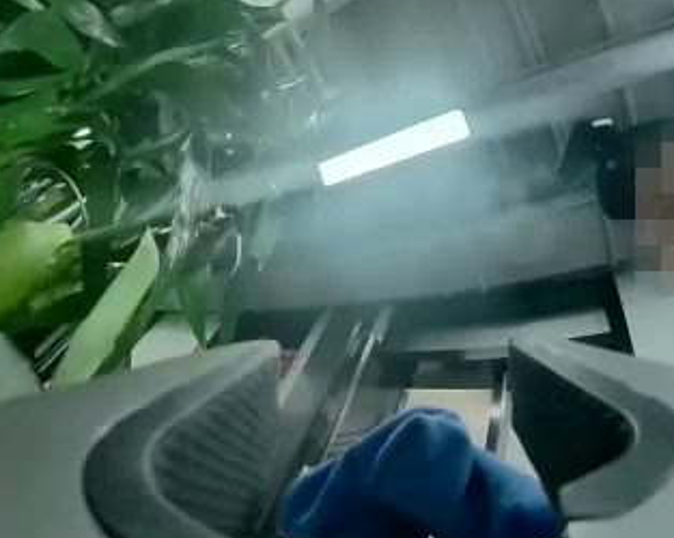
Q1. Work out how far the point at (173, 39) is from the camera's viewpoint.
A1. 0.30 metres

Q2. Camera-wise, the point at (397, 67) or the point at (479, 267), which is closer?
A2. the point at (397, 67)

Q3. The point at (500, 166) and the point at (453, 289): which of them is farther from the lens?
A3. the point at (453, 289)

